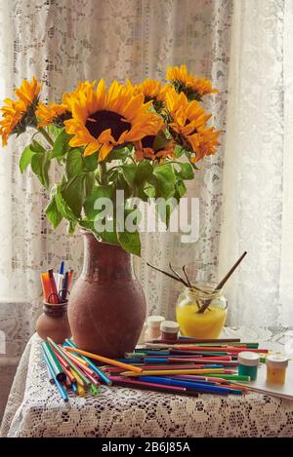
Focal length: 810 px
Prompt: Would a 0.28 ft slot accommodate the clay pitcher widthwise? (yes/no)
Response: No

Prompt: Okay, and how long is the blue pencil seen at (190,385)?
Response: 0.5 ft

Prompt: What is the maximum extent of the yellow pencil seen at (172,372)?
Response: 0.6 ft

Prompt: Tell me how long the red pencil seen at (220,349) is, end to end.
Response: 0.5 ft

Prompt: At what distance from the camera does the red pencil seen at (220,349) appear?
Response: 4.7 ft

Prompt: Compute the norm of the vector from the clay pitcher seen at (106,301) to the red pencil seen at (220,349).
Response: 0.8 ft

